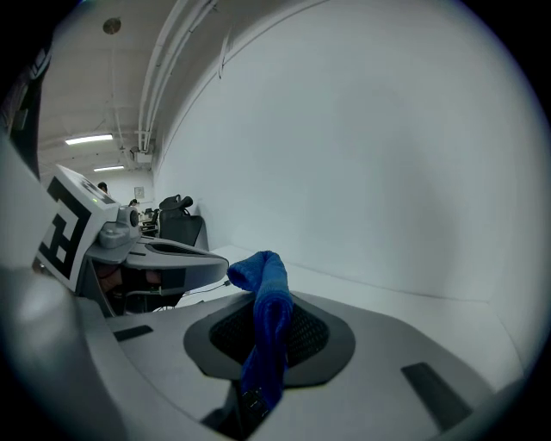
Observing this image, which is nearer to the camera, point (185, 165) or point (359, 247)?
point (359, 247)

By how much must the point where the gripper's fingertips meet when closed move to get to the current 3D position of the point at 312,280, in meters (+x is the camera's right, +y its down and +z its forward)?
(0.129, 0.120, 0.273)

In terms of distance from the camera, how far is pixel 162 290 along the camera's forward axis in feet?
0.272

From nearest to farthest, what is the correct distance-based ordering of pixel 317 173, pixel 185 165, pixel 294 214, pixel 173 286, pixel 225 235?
pixel 173 286, pixel 317 173, pixel 294 214, pixel 225 235, pixel 185 165

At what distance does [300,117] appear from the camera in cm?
36.1

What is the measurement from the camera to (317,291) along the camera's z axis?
32.8cm

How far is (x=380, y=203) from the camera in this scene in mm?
284

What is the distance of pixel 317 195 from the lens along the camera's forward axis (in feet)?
1.304

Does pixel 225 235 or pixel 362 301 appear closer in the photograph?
pixel 362 301

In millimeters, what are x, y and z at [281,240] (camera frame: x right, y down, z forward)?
(33, 65, 524)

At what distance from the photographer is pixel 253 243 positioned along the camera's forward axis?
63.7 cm

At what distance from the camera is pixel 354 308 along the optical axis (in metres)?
0.063

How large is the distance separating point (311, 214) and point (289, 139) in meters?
0.277

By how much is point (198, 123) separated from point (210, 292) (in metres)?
1.194

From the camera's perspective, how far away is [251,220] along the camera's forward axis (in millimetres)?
614

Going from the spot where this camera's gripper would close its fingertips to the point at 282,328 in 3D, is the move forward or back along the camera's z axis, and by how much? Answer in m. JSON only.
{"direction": "back", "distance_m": 0.032}

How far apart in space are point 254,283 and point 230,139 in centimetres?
73.9

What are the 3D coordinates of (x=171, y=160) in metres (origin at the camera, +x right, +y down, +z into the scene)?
(-1.347, -0.849, 1.356)

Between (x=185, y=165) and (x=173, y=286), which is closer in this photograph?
(x=173, y=286)

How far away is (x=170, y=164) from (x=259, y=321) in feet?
6.884

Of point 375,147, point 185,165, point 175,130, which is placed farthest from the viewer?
point 175,130

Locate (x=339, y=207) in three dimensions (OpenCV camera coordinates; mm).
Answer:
(194, -52, 358)

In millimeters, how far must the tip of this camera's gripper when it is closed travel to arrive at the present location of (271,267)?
17

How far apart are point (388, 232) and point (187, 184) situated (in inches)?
56.65

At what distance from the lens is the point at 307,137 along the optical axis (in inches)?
14.47

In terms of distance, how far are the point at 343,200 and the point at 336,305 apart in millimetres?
344

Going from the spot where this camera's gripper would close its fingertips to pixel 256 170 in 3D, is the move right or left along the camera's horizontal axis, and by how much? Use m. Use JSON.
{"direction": "left", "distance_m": 0.069}
